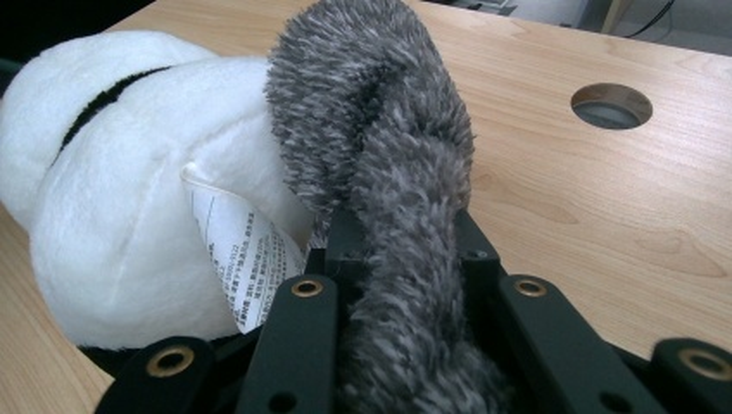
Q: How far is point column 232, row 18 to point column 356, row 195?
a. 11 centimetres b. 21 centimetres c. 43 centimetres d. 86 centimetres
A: c. 43 centimetres
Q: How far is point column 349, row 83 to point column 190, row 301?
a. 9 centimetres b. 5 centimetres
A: a. 9 centimetres
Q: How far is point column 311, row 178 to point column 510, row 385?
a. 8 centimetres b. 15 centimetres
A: a. 8 centimetres
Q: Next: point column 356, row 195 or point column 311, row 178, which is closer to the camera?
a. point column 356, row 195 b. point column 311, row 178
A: a. point column 356, row 195
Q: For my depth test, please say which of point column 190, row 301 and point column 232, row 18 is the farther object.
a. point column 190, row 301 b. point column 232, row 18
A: b. point column 232, row 18
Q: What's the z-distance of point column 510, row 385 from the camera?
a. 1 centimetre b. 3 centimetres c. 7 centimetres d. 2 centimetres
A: c. 7 centimetres
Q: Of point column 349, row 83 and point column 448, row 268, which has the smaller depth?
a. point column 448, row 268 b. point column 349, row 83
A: a. point column 448, row 268
